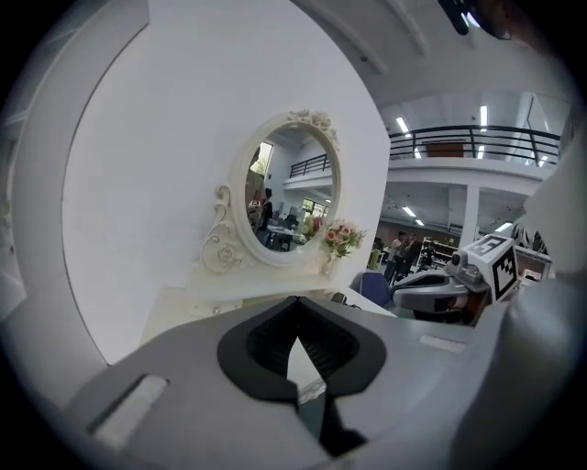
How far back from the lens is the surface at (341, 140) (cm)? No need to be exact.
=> 61 centimetres
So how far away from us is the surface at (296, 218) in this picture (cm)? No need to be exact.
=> 64 centimetres
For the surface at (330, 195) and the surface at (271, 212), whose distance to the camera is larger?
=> the surface at (330, 195)
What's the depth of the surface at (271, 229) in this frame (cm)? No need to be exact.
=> 57 centimetres
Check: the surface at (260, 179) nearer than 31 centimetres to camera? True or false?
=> false
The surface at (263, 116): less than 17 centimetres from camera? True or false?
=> false
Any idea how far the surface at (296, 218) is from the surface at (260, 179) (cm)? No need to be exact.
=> 24 centimetres
